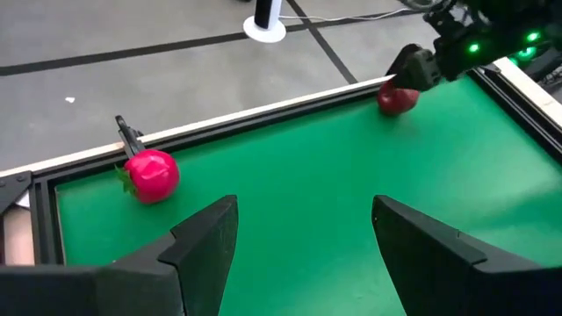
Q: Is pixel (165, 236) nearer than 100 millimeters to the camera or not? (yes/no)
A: yes
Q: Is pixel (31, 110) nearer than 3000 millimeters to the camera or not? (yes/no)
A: yes
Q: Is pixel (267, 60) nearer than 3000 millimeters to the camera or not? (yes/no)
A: yes
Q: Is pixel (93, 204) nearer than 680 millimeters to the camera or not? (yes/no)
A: yes
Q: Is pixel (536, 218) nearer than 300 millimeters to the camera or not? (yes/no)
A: no
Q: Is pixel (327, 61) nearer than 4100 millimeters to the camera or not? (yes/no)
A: yes
